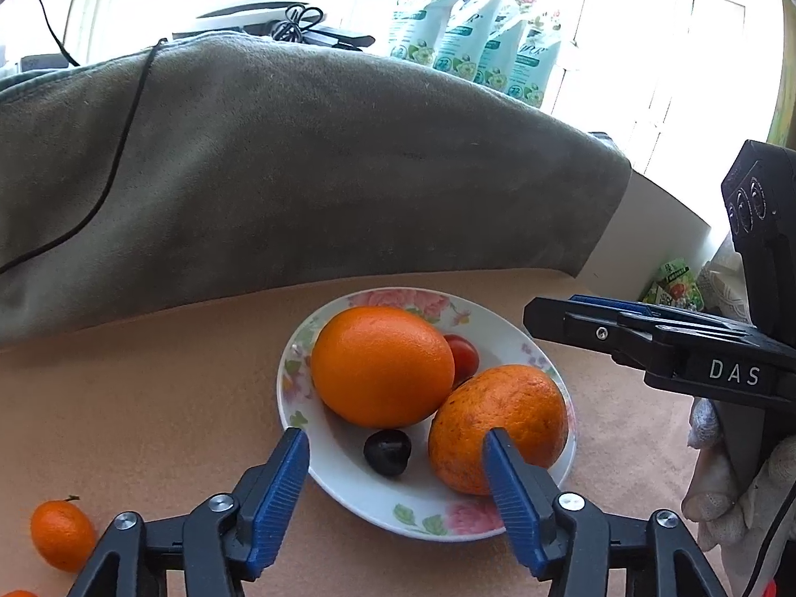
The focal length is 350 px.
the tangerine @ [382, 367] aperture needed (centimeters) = 7.3
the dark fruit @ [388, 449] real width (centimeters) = 2.3
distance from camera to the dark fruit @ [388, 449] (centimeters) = 16.7
